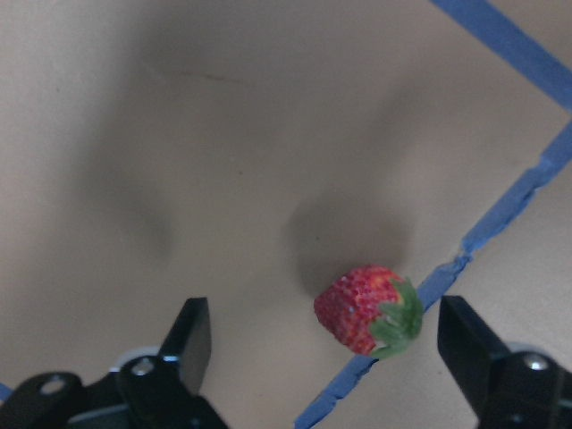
In the real scene, pixel <203, 249> and pixel <375, 239> are separated by 0.066 metres, point to point.
The distance separating pixel <31, 213> and pixel <527, 152> is roughly 0.183 metres.
From the lens, pixel <375, 239> is about 0.156 metres away.
